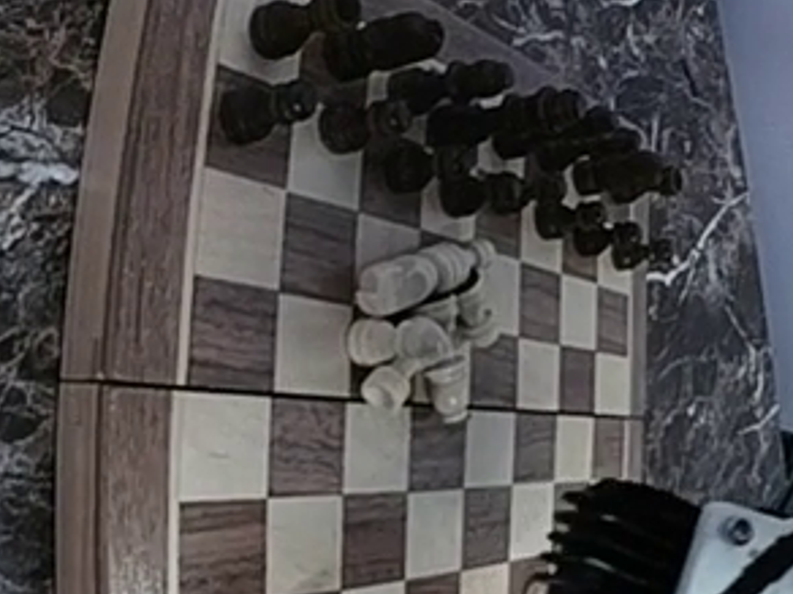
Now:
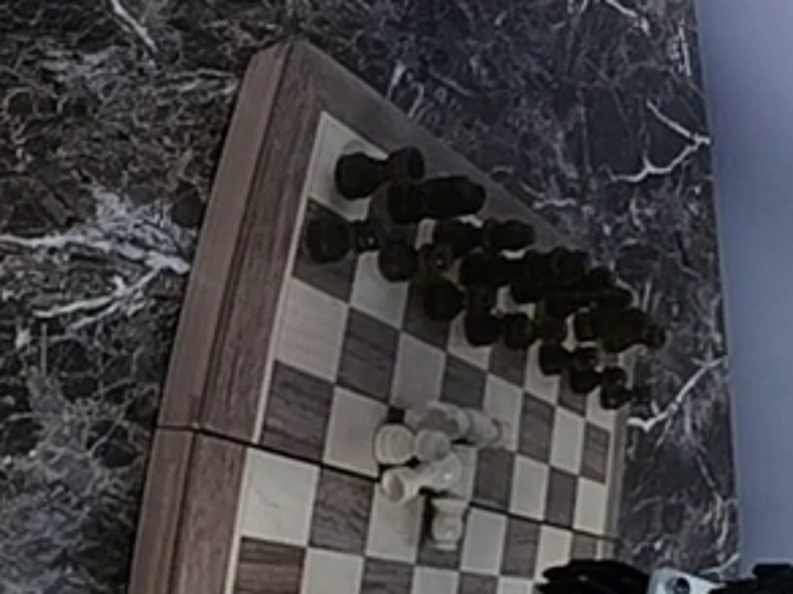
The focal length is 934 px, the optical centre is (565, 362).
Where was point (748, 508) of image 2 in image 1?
[784, 355]
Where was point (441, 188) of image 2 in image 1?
[387, 30]
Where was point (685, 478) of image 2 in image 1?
[715, 332]
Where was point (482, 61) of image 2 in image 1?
out of view
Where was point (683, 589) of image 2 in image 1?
[741, 535]
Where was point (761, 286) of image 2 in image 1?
[779, 111]
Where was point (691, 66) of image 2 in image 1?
out of view
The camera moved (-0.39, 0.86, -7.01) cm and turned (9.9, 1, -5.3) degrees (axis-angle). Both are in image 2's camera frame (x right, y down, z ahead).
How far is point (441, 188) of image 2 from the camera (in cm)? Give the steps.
Match in image 1: (387, 30)
Lens distortion: too large to triangulate
Depth: about 33.9 cm
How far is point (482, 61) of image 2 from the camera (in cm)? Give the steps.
Match in image 1: out of view, so can't triangulate
Depth: about 45.1 cm
